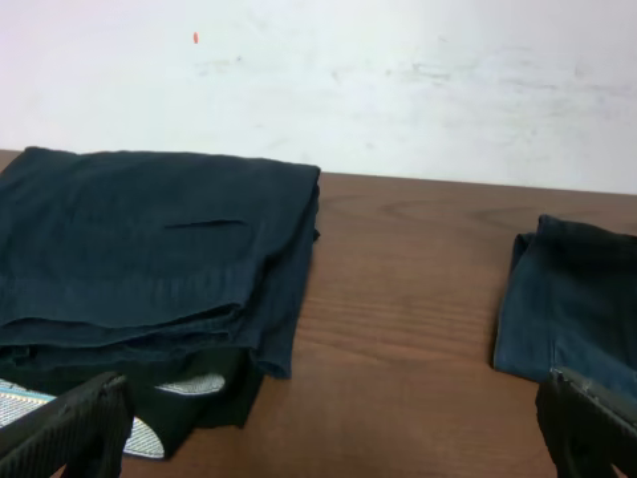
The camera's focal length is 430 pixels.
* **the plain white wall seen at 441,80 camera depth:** 524 mm
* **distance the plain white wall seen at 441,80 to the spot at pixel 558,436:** 508 mm
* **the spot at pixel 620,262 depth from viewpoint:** 391 mm
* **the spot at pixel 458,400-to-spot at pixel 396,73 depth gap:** 239 mm
